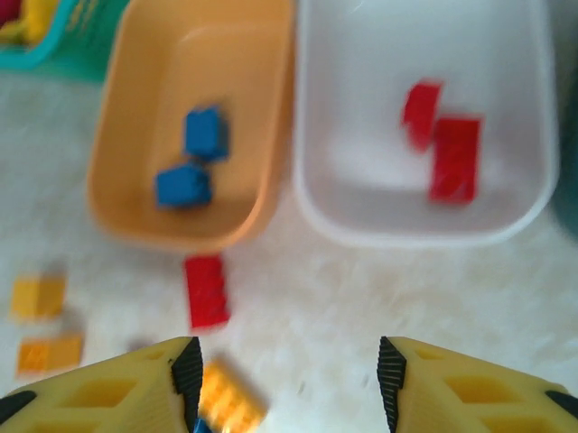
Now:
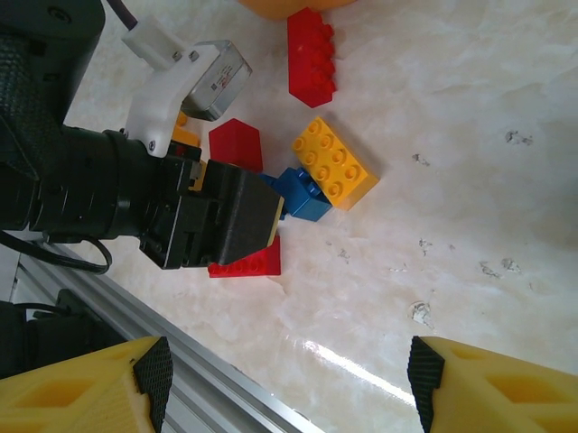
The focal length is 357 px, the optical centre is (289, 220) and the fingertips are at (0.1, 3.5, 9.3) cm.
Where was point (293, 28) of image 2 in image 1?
[193, 273]
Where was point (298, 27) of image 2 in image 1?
[196, 271]
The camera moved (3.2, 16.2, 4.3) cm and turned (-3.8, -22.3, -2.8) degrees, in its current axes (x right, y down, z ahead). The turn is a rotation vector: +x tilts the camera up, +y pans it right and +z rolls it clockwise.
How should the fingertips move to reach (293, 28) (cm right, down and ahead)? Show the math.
Same point in image 1: (193, 273)
Lens distortion: small
With the camera's turn undone = (193, 273) rotated by (3.8, 22.3, 2.8) degrees = (333, 246)
Parallax in y = 246 - 28 = 218 px
Pixels from centre = 246 - 220 = 26 px
Depth = (focal length * move down - pixels from centre * move ahead) / parallax = (357 * 16.2 - 26 * 4.3) / 218 = (5783.4 - 111.8) / 218 = 5671.6 / 218 = 26.0 cm
Right of the camera ≈ 0.4 cm
Down from the camera ≈ -14.2 cm
From the fingertips = (right, down, depth) - fingertips = (0.4, -14.2, 26.0) - (0.1, 3.5, 9.3) = (0.3, -17.7, 16.7) cm
If I closed now, would that point be between the fingertips? no
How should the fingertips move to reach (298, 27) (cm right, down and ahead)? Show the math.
Same point in image 1: (196, 271)
Lens distortion: small
With the camera's turn undone = (196, 271) rotated by (3.8, 22.3, 2.8) degrees = (336, 245)
Parallax in y = 245 - 27 = 218 px
Pixels from centre = 245 - 220 = 25 px
Depth = (focal length * move down - pixels from centre * move ahead) / parallax = (357 * 16.2 - 25 * 4.3) / 218 = (5783.4 - 107.5) / 218 = 5675.9 / 218 = 26.0 cm
Right of the camera ≈ 0.7 cm
Down from the camera ≈ -14.2 cm
From the fingertips = (right, down, depth) - fingertips = (0.7, -14.2, 26.0) - (0.1, 3.5, 9.3) = (0.6, -17.7, 16.7) cm
If I closed now, would that point be between the fingertips? no
